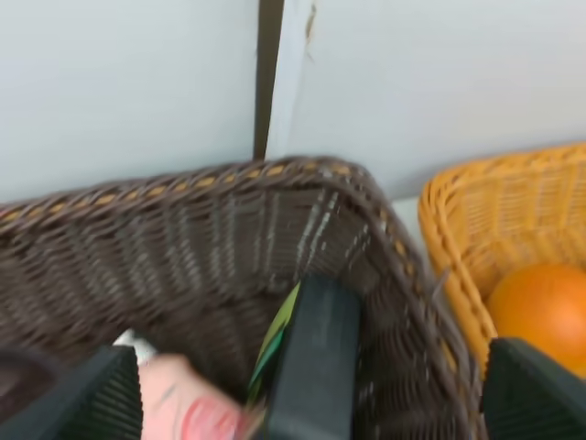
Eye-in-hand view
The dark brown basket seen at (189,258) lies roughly 23.3 cm from the fingertips.
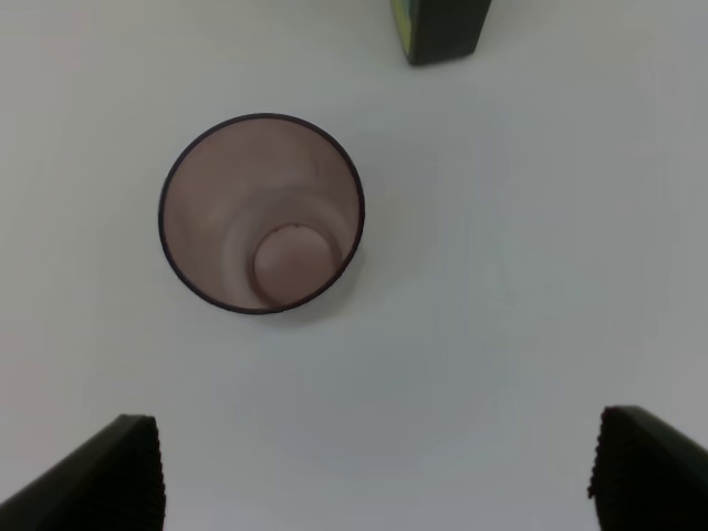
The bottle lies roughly 22.3 cm from the fingertips.
